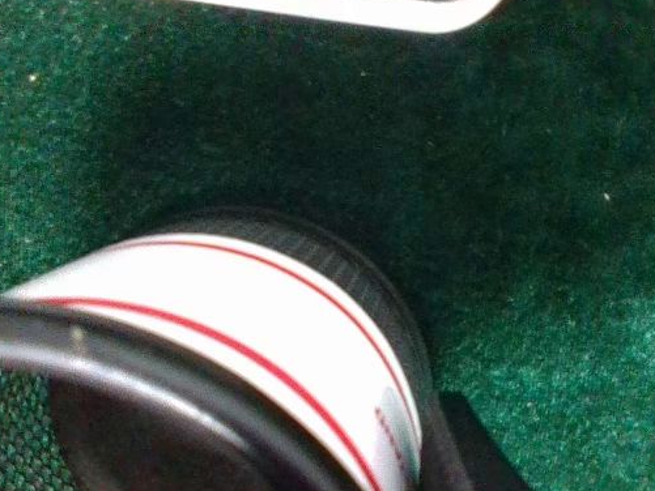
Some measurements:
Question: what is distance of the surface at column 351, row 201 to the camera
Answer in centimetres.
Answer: about 16.9 centimetres

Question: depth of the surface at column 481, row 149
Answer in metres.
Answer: about 0.164 metres

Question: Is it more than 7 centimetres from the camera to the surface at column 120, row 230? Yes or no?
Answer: yes

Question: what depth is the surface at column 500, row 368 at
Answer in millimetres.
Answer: about 172 millimetres

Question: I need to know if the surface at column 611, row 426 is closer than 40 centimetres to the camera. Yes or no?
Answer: yes

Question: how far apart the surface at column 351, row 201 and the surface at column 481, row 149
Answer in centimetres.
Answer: about 2.9 centimetres

